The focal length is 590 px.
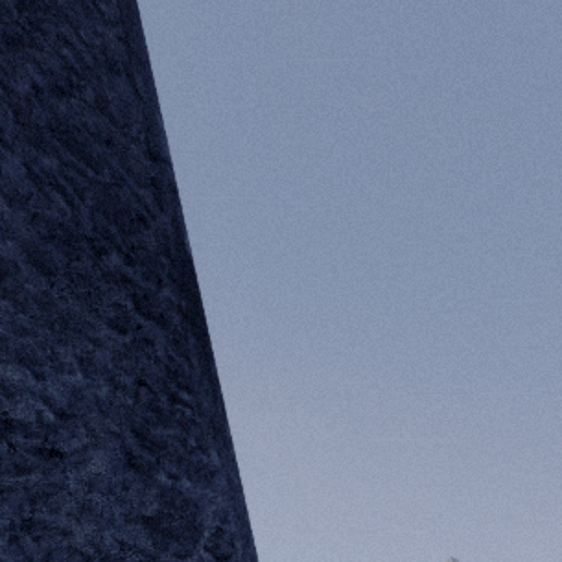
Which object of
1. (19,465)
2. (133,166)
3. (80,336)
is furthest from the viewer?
(133,166)

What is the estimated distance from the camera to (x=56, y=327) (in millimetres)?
2762

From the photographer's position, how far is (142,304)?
10.8 ft

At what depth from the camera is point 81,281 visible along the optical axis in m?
2.96

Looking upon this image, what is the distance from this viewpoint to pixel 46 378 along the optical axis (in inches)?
105

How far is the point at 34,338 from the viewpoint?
2645mm

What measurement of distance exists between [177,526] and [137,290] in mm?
1353

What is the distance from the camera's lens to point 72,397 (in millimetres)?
2763

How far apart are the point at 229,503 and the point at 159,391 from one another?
936mm

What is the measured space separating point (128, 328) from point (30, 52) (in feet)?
4.81

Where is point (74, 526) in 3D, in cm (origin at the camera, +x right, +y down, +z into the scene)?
(-97, 116, 262)

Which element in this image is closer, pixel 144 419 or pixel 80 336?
pixel 80 336

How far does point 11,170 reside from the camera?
2727mm

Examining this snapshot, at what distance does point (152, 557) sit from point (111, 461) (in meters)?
0.59

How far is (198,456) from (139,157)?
5.96ft

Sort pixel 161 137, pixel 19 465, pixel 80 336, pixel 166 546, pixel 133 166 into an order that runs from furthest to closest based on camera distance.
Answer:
pixel 161 137 → pixel 133 166 → pixel 166 546 → pixel 80 336 → pixel 19 465

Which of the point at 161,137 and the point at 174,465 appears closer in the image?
the point at 174,465

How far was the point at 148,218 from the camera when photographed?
3486 millimetres

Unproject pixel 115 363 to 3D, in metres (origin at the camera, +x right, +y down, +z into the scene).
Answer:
(-0.88, 0.45, 3.04)

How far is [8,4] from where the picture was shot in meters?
2.90

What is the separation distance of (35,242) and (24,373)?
628 mm

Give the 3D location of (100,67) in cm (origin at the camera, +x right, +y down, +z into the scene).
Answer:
(-103, -119, 338)

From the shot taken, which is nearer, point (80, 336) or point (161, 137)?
point (80, 336)
